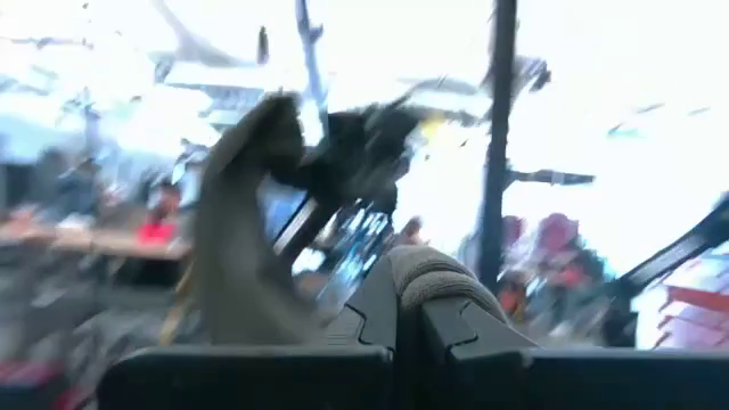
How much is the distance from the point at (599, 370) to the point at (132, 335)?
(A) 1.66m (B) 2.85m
B
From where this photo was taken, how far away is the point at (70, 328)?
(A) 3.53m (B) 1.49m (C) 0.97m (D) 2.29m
D
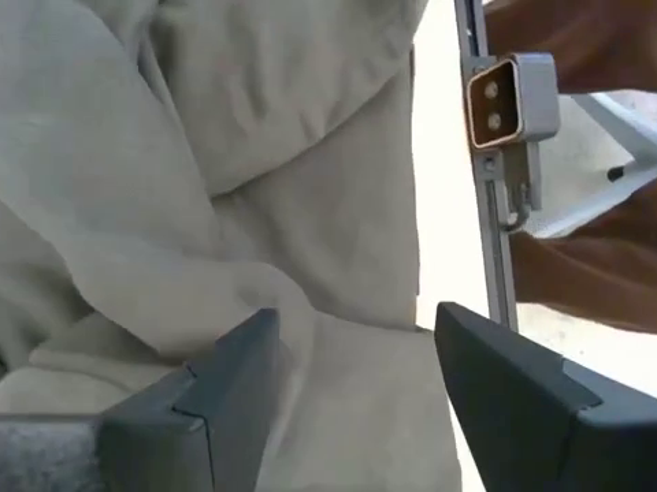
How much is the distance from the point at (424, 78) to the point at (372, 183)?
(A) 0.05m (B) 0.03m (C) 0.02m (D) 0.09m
D
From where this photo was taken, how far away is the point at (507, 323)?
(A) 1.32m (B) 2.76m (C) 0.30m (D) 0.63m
C
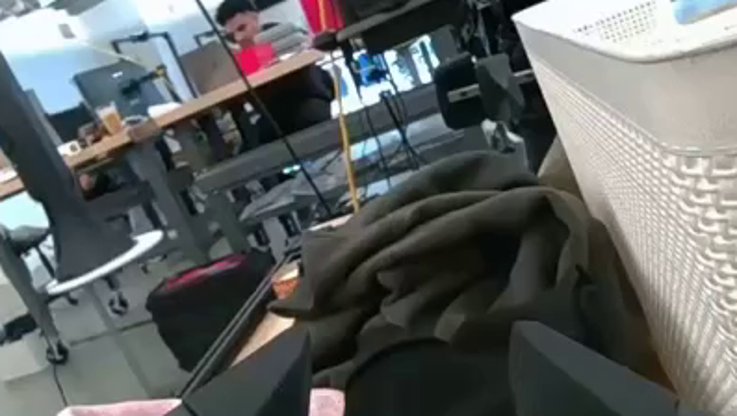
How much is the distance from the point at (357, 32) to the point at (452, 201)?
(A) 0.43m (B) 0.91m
B
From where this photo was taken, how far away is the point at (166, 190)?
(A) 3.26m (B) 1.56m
A
